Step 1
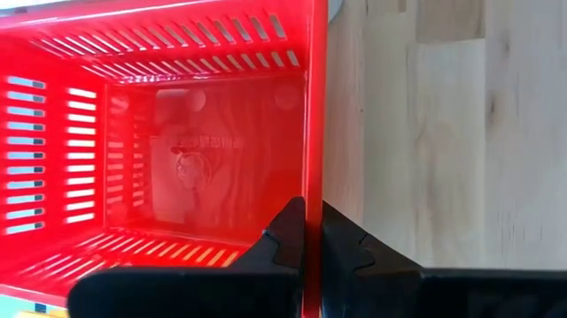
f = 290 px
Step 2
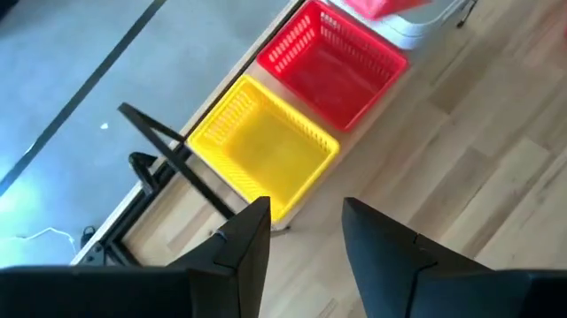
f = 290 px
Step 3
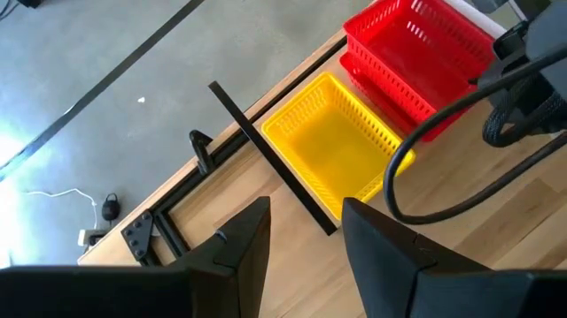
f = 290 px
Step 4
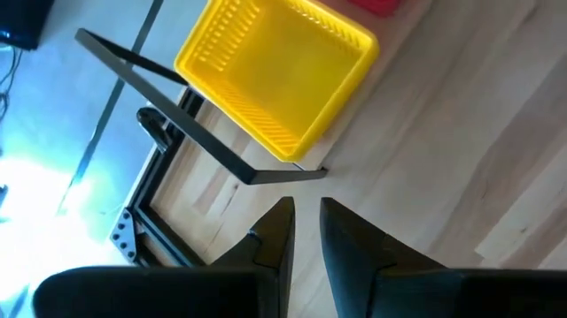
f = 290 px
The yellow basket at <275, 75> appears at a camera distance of 30.3 centimeters.
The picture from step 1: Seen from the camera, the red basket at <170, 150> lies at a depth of 21.0 centimeters.
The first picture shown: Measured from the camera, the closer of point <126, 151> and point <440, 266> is point <440, 266>.
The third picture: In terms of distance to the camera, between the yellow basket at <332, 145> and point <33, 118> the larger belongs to point <33, 118>.
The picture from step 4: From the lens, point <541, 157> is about 25.3 centimeters away.
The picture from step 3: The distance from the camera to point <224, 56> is 156.5 centimeters.
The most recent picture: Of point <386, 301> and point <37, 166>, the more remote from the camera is point <37, 166>.
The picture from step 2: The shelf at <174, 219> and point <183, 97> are 118.3 centimeters apart.
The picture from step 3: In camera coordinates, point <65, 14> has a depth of 192.3 centimeters.
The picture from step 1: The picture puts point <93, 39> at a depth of 15.7 centimeters.
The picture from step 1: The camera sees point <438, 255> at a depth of 17.8 centimeters.
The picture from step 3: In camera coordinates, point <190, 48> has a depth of 163.0 centimeters.
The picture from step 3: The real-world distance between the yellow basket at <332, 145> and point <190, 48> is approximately 150.4 centimeters.
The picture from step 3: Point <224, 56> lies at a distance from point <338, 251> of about 141.0 centimeters.
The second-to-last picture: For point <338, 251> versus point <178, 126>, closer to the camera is point <338, 251>.
